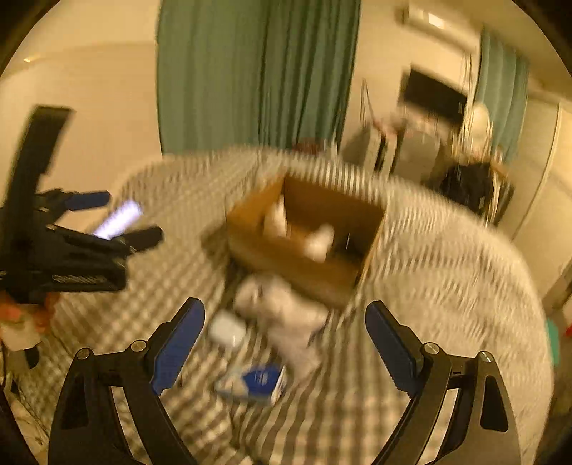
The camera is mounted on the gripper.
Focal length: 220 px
* **estimated depth of the spot at (x=297, y=109):** 7 feet
* **sensor-to-spot at (x=290, y=321) distance:** 1 foot
* **the spot at (x=311, y=87) → the spot at (x=290, y=321) length:** 8 feet
* **camera depth of the spot at (x=260, y=51):** 5 feet
